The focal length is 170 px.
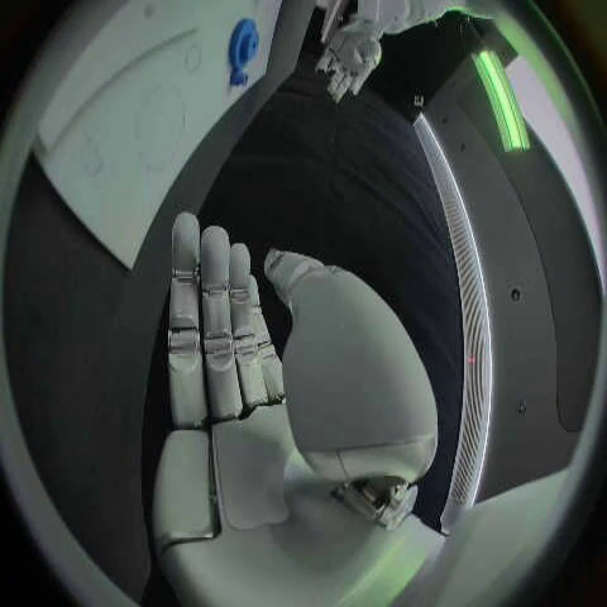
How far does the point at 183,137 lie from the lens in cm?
12.6

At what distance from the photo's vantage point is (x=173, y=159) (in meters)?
0.128
